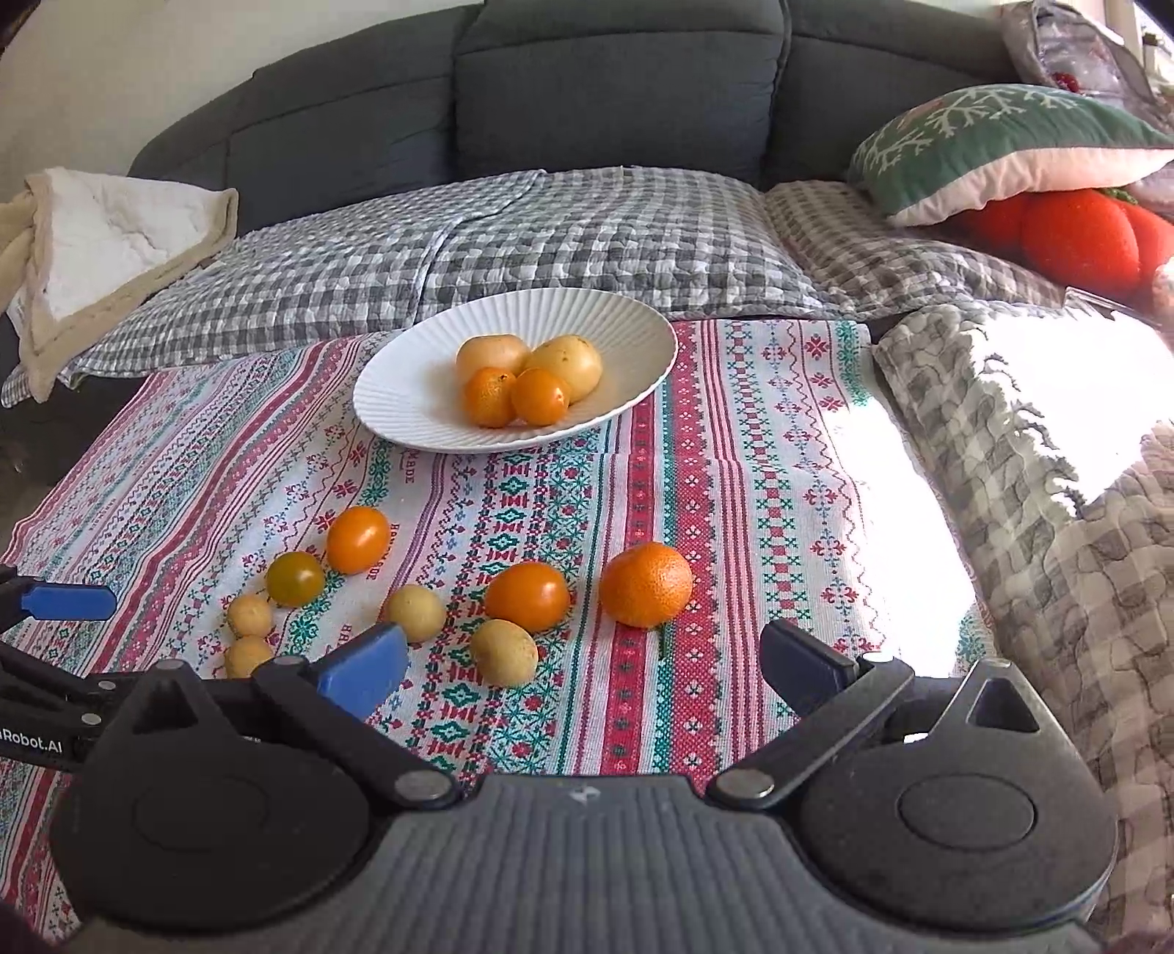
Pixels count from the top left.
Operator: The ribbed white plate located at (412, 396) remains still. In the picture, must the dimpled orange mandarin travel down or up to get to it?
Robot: Up.
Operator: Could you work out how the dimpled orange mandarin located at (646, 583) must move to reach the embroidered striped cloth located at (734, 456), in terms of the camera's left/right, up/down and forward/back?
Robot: Right by 6.1 centimetres / up by 5.7 centimetres / forward by 9.1 centimetres.
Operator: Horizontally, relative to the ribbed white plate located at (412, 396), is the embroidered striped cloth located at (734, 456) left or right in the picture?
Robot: Right.
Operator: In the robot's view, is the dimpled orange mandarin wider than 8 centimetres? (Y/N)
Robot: N.
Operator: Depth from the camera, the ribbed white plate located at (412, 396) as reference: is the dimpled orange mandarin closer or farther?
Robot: Closer.
